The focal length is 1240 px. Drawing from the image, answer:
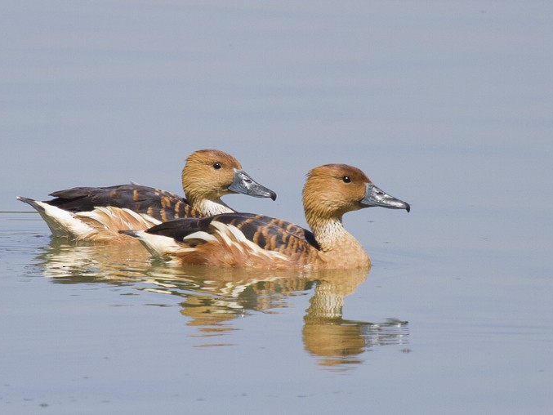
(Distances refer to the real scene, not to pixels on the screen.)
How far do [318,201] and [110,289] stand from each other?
113 inches

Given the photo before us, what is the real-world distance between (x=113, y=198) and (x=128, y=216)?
0.32 m

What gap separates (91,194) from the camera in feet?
51.1

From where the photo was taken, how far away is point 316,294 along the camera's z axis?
1269cm

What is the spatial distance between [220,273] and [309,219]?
1333 mm

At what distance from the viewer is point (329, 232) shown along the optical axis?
14.1 m

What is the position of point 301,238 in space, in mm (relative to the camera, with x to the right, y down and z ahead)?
(283, 352, 13906)

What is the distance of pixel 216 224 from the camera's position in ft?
45.2

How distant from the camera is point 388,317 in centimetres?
1152

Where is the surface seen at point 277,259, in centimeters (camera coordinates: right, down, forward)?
(1, 57, 1359)

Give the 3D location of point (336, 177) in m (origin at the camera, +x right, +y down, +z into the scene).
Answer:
(0.68, -0.34, 14.06)

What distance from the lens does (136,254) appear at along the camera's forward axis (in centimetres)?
1483

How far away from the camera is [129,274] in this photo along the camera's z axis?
13.2 m

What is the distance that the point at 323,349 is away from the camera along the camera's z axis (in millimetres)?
10383

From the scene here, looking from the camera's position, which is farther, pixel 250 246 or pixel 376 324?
pixel 250 246

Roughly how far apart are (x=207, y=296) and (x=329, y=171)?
8.42 ft

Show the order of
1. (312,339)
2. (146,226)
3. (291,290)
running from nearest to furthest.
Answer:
(312,339)
(291,290)
(146,226)

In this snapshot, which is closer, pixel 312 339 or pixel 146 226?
pixel 312 339

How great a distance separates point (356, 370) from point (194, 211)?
6.39 metres

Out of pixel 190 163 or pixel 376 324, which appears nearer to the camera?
pixel 376 324

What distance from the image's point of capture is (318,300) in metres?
12.4

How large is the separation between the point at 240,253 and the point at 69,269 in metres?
1.87

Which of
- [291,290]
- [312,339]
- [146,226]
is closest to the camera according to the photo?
[312,339]
